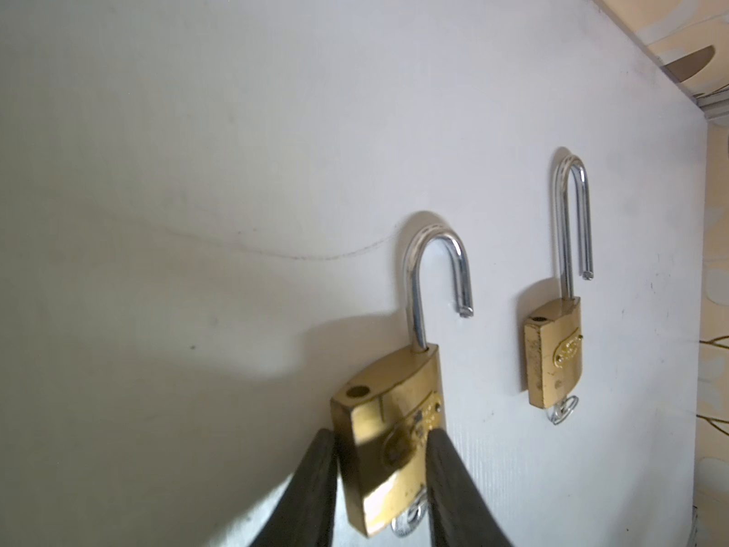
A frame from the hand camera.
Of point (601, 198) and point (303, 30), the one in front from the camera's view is point (303, 30).
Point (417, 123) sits 116 mm from the camera.
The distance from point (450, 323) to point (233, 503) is 95 mm.
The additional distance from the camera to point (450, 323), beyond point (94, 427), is 61 mm.
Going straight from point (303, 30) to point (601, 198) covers 245 mm.
